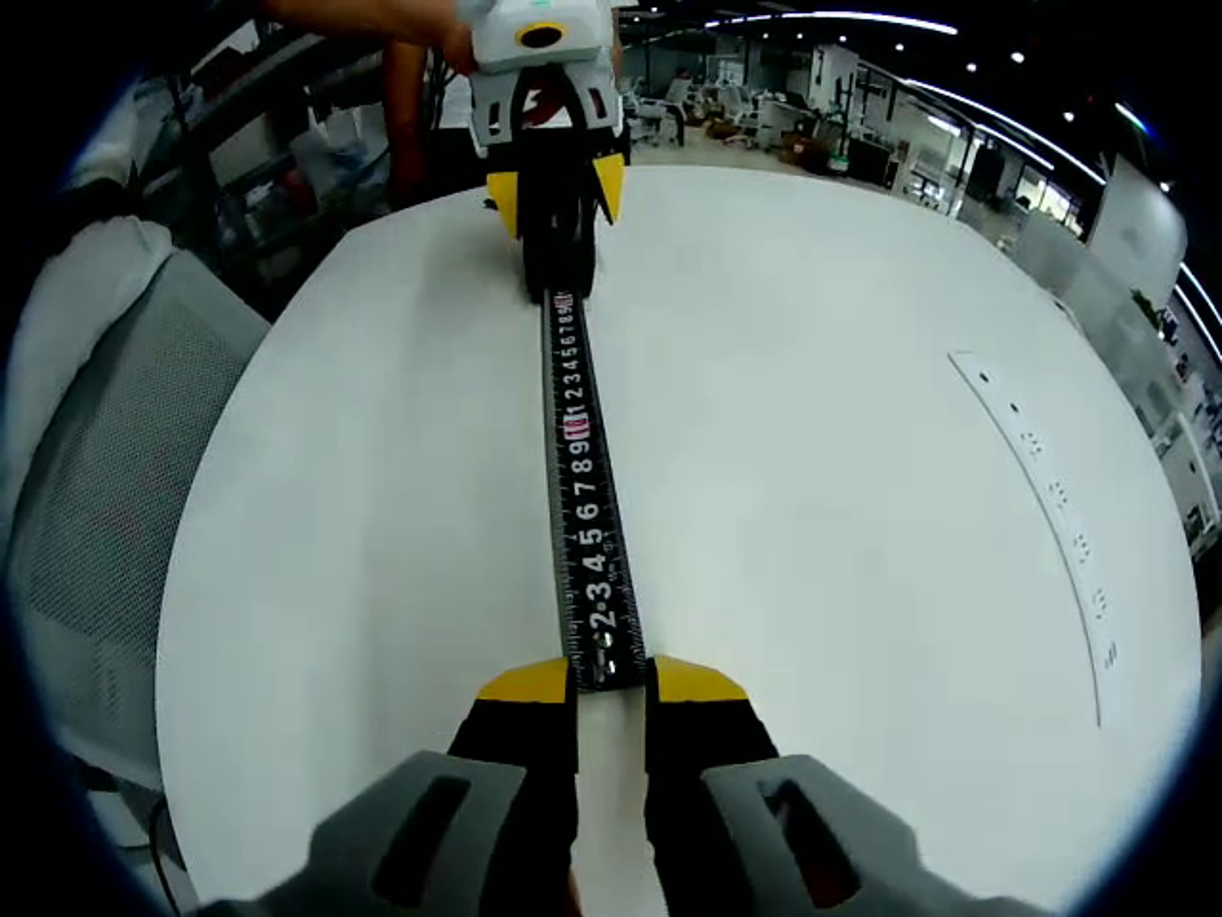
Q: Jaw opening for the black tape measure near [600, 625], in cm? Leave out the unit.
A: 2.4
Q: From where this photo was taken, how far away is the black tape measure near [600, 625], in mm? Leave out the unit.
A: 118
